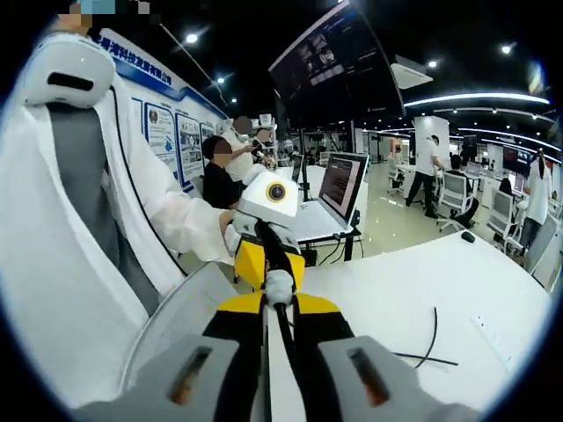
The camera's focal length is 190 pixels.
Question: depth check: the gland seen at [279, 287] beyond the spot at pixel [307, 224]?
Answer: no

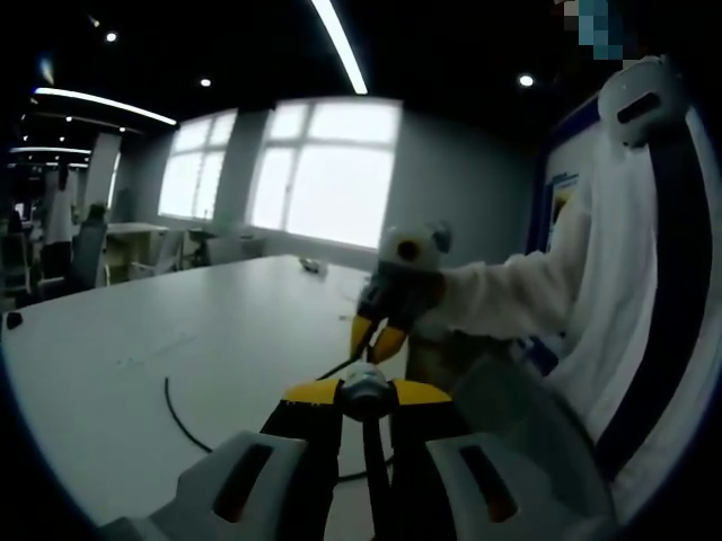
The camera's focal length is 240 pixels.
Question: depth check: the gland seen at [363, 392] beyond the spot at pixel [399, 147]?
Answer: no

